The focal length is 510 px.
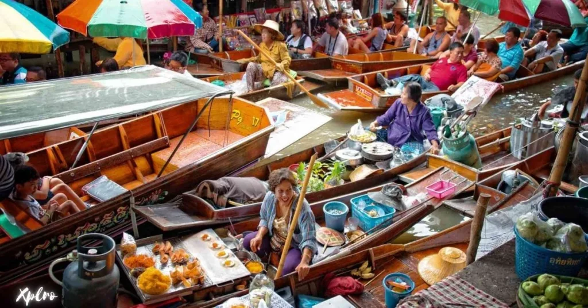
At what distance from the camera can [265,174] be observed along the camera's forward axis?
6.09 m

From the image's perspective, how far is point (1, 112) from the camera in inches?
155

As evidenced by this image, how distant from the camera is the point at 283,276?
405 cm

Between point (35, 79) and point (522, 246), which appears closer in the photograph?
point (522, 246)

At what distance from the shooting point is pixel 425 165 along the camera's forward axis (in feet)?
21.5

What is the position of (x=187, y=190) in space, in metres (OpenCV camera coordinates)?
(-1.16, 0.40, 5.59)

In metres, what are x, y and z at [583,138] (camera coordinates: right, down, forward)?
(3.33, -0.18, 5.91)

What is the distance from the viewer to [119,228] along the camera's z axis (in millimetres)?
4930

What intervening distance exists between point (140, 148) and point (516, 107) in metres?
7.70

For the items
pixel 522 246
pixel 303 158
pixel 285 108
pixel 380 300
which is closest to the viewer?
pixel 522 246

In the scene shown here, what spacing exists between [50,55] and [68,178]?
22.4 feet

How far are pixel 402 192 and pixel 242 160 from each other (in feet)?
6.30

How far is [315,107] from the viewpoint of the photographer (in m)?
9.97

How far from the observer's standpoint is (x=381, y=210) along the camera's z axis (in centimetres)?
538

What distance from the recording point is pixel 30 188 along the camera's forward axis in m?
4.40

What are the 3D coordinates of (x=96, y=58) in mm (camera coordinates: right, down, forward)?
(-3952, -1915, 10289)

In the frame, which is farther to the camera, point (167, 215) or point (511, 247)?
point (167, 215)

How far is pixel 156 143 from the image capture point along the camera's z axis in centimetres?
639

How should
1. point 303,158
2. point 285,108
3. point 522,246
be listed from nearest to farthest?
point 522,246 < point 303,158 < point 285,108

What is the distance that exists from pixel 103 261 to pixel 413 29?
40.9 feet

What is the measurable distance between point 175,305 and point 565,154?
10.8 feet

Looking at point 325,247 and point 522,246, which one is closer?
point 522,246

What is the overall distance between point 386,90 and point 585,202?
6.00 m
